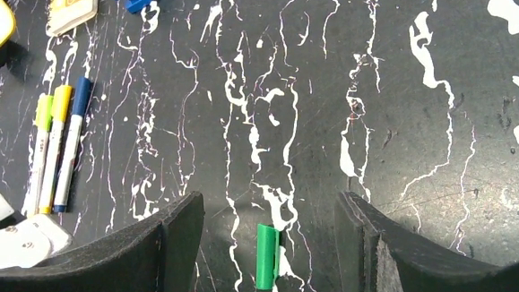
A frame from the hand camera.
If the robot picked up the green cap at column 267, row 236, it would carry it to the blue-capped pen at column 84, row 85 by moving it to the left in the frame.
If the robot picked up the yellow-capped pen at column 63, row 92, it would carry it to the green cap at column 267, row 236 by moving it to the right in the frame.
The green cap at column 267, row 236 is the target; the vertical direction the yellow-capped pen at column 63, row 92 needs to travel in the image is down.
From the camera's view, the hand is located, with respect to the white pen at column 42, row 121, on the right.
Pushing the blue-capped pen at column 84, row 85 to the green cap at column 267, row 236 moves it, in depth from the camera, closer
